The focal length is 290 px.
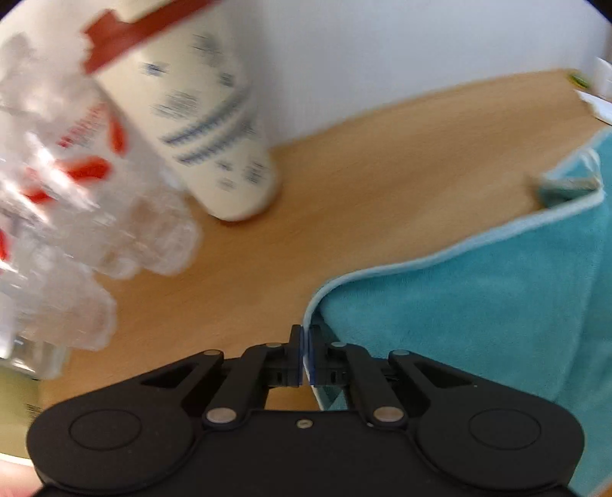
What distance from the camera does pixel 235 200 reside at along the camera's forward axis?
0.642 feet

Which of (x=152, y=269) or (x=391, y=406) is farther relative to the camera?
(x=152, y=269)

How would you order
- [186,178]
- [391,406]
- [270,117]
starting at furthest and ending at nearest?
[270,117] > [186,178] > [391,406]

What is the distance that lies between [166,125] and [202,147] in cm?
2.6

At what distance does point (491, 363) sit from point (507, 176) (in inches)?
6.28

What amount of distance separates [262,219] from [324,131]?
0.383 ft

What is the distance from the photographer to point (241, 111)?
0.143 m

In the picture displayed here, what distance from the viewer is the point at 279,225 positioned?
0.720ft

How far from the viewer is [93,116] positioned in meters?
0.102

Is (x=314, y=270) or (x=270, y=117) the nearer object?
(x=314, y=270)

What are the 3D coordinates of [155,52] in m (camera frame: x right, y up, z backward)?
(-0.068, 0.091, -0.088)

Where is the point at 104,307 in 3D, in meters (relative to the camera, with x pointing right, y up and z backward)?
(-0.169, -0.042, -0.190)

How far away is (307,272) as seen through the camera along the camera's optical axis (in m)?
0.195

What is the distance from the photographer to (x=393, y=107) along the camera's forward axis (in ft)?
0.870

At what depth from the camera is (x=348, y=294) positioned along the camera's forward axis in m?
0.180

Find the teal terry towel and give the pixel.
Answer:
(478, 306)

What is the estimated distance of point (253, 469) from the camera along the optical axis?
1.62 inches

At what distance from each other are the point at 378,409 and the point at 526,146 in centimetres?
29.8
